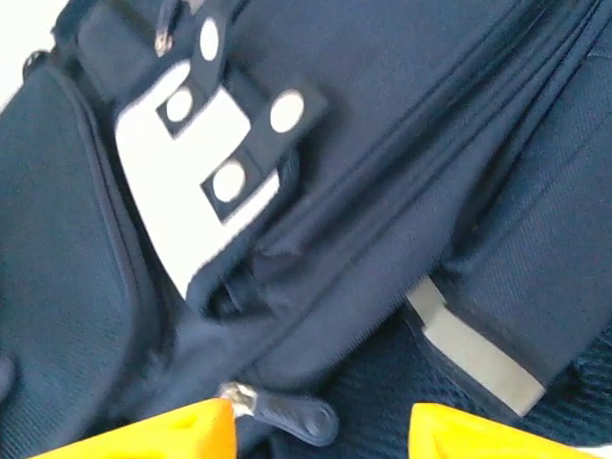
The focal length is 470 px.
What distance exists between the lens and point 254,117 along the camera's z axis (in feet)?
0.59

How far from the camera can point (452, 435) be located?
0.239ft

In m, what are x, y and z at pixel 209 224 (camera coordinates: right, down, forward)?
(-0.035, -0.002, 0.172)

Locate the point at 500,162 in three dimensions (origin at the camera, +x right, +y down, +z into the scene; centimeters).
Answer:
(6.1, -2.1, 14.5)

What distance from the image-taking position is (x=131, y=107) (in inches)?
9.03

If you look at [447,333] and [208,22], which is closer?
[447,333]

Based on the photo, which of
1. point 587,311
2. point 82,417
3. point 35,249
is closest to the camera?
point 587,311

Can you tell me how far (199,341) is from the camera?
0.17 m

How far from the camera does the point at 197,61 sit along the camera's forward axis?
0.21 metres

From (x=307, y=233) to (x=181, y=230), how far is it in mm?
54

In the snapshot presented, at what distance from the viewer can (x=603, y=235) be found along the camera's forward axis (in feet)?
0.42

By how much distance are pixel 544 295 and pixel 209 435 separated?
100 mm

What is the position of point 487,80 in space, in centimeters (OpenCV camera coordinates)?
(5.7, -4.7, 14.7)

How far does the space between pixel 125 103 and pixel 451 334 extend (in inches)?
7.49

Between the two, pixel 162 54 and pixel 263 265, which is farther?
pixel 162 54

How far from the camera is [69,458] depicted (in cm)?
6.8

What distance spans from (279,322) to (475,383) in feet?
0.22

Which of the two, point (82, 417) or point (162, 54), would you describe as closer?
point (82, 417)

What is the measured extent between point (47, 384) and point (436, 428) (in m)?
0.17

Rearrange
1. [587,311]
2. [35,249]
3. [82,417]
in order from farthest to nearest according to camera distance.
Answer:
[35,249] → [82,417] → [587,311]

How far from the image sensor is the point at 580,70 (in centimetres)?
13.9

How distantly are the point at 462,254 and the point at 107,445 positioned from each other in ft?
0.37

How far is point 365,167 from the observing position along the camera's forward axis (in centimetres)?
14.9
